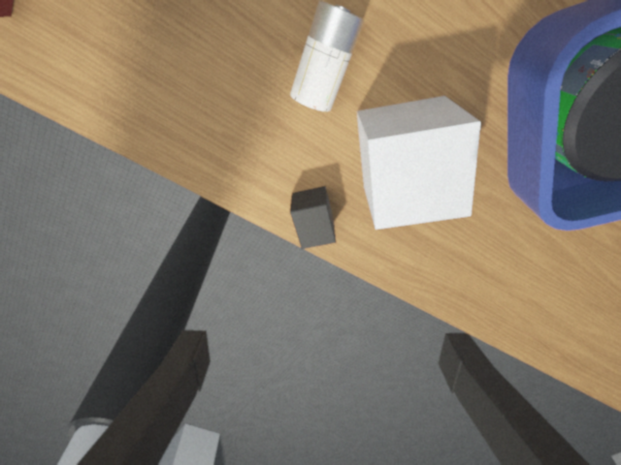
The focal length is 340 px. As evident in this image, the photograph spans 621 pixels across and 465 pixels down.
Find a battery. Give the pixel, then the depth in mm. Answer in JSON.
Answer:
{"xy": [326, 55], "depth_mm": 182}

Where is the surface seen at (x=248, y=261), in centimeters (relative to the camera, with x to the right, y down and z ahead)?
(-23.4, 10.9, 130.0)

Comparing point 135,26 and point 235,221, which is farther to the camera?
point 235,221

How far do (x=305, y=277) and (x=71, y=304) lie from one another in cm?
99.8

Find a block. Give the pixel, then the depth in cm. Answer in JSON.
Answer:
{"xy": [312, 217], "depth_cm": 23.5}

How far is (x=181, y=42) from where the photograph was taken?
0.201m

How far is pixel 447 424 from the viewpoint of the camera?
1978mm

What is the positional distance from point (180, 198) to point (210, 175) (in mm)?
972

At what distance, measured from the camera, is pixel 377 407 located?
1876 mm

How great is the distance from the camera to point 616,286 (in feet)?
1.012

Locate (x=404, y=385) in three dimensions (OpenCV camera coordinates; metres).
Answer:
(0.481, 0.785, 1.756)

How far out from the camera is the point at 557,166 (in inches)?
9.47

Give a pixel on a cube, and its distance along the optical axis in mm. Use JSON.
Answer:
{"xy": [418, 161], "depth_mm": 183}

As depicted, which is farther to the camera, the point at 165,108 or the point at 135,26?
the point at 165,108

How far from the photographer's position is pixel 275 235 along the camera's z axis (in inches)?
48.57

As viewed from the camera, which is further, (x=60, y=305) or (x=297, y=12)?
(x=60, y=305)

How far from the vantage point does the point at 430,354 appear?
1.612 meters

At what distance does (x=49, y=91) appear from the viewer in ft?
0.713

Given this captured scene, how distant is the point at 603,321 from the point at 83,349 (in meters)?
1.911

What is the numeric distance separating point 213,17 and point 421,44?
121 millimetres
